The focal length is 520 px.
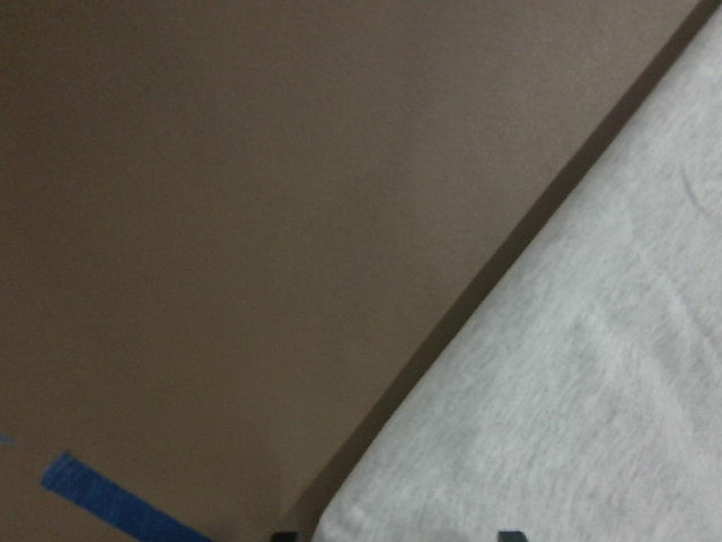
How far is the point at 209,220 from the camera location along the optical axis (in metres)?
0.140

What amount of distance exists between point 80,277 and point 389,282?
0.084 m

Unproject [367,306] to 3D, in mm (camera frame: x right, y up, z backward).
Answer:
(2, -10, -159)

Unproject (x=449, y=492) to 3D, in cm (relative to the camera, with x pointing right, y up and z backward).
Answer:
(2.8, -7.0, -16.7)

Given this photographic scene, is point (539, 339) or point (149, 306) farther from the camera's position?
point (539, 339)

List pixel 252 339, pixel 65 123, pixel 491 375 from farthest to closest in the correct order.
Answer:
pixel 491 375
pixel 252 339
pixel 65 123

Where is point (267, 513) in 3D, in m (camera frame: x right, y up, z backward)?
(-0.028, -0.072, -0.158)

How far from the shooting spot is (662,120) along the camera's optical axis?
0.604ft

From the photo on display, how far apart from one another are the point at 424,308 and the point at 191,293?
0.231 ft

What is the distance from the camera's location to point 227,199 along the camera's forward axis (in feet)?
0.463

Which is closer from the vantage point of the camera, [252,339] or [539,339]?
[252,339]

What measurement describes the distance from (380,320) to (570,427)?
0.261ft

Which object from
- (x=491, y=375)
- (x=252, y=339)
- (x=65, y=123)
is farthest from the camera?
(x=491, y=375)

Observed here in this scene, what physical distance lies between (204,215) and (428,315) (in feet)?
0.243

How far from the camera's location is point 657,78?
0.606 ft

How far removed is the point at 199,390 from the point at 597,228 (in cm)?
13.9

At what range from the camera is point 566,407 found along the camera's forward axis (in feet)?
0.591

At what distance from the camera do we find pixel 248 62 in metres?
0.138

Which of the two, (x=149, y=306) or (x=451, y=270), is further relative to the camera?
(x=451, y=270)

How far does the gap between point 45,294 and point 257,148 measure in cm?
6.5

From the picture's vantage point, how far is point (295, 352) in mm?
154

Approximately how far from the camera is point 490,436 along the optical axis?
0.172m

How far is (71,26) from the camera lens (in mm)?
124
